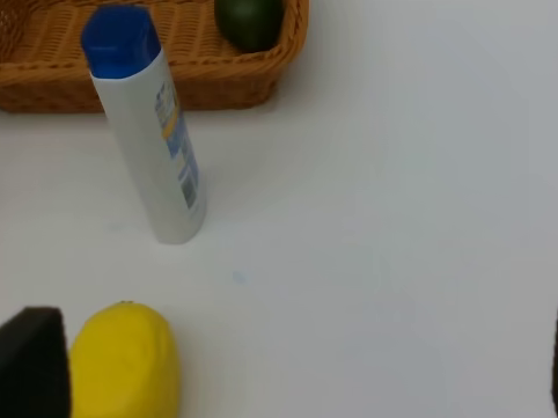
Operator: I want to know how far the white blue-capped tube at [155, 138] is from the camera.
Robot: approximately 15.7 inches
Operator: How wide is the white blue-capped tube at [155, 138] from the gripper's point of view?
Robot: approximately 1.6 inches
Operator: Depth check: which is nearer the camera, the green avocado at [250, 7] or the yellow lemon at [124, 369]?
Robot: the yellow lemon
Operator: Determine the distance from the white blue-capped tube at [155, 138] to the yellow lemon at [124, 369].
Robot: approximately 5.0 inches
